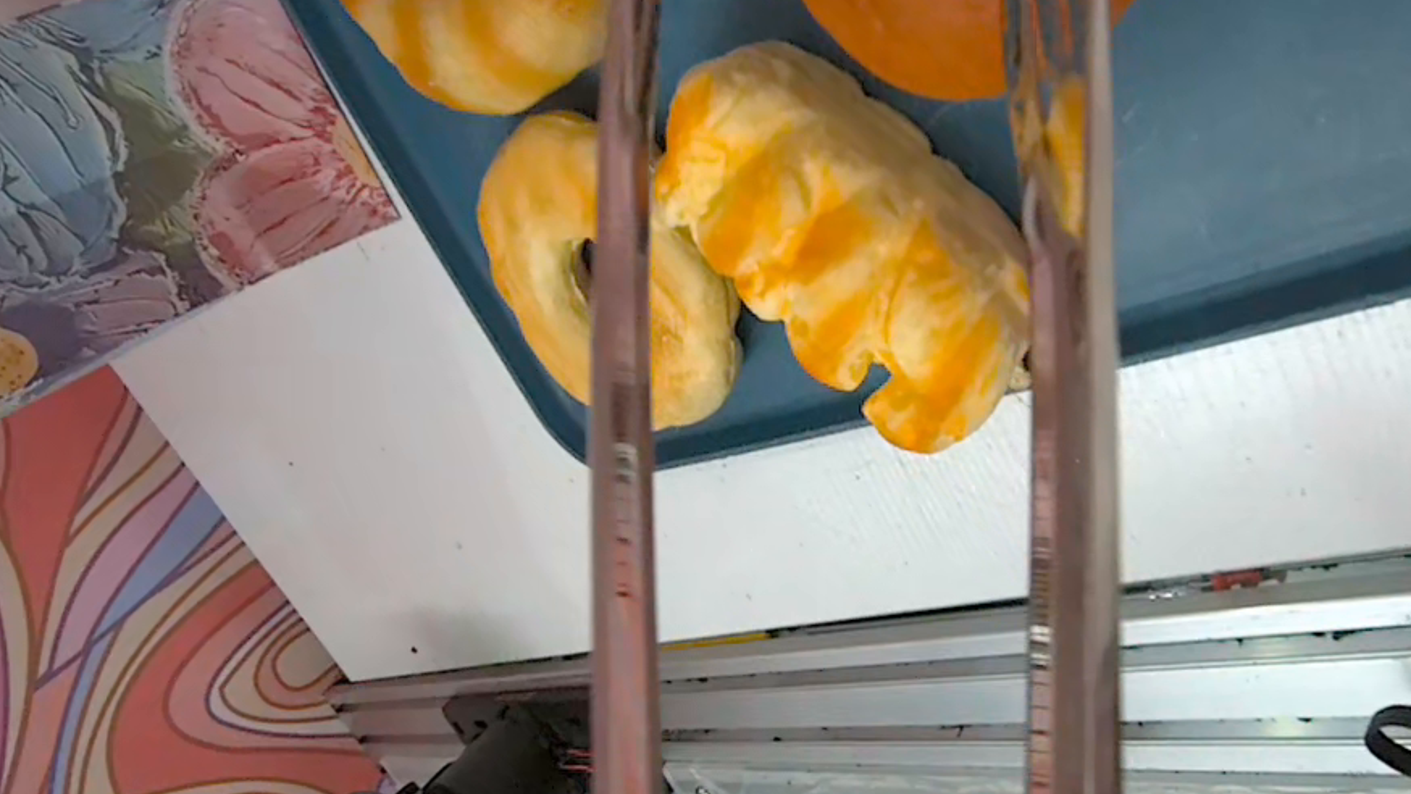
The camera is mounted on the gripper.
[request] If the image were mirrored left-to-right, which side would the croissant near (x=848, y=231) be on relative to the golden pastry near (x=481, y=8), left or right?
[reply] left
[request] Which would a vertical shutter slit moving right-to-left across the frame expose first, the croissant or the golden pastry?
[reply] the croissant
[request] Ranking the objects by how close they appear to the image's bottom edge, closest first, does the golden pastry rank above the croissant?
[reply] no
[request] For the blue tray near (x=1385, y=49) to come early in a sideways sweep across the picture, which side should the sweep start on, left or right?
[reply] right
[request] If this image were split down the middle into two tiles, which tile would lack the part of the blue tray near (x=1385, y=49), right or left?
[reply] left
